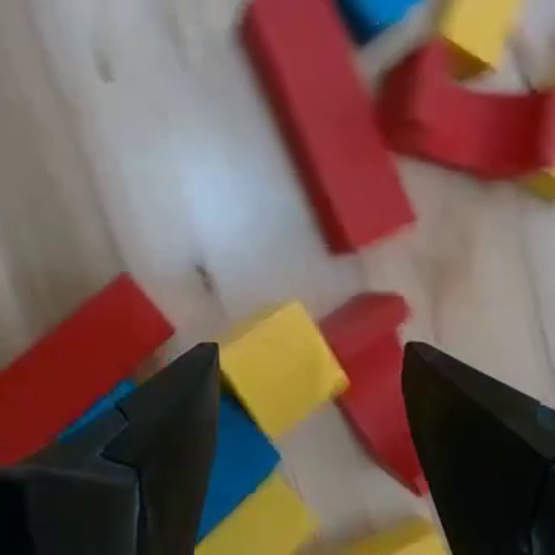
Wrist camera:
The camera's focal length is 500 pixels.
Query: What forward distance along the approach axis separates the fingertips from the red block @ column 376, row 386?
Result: 2.2 in
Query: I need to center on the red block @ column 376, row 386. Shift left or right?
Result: right
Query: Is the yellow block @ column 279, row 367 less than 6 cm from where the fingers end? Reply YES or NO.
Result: YES
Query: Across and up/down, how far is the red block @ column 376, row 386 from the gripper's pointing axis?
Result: right: 1.1 in and down: 1.6 in
